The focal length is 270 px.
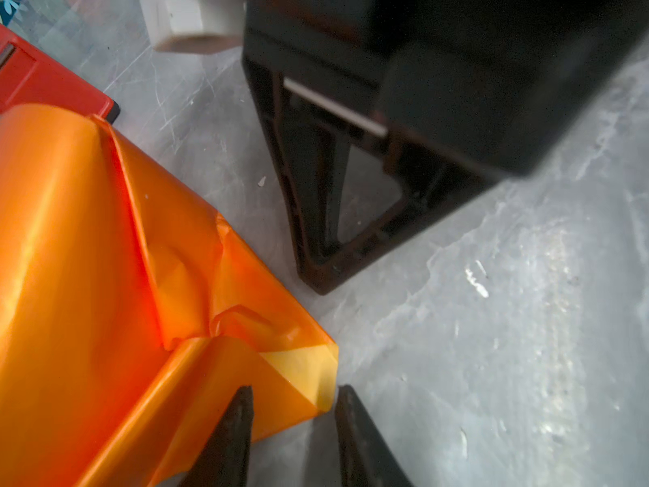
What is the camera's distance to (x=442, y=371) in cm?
10.8

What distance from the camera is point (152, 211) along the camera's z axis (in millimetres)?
91

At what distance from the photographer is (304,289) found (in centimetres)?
13.0

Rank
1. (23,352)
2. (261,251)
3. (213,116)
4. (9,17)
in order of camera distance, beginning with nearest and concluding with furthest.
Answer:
(23,352) < (261,251) < (213,116) < (9,17)

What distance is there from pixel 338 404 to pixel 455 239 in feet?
0.259

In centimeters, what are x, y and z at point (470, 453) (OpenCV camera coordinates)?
(5.0, 6.8, 9.9)

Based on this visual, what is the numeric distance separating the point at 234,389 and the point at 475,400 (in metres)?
0.086

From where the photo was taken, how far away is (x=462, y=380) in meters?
0.106

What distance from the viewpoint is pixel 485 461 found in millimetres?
98

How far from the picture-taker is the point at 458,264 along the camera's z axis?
11.9 cm

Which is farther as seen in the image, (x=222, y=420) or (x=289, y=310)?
(x=289, y=310)

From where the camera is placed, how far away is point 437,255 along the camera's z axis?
122 mm

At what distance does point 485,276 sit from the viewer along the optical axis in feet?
0.379

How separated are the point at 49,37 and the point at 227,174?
1.180ft

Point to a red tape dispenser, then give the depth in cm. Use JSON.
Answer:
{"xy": [6, 71], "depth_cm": 15.3}

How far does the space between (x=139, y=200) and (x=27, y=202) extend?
2.8 centimetres

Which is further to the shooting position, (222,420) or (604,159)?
(604,159)

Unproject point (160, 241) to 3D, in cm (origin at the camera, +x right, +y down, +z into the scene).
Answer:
(-5.8, -0.1, 9.0)
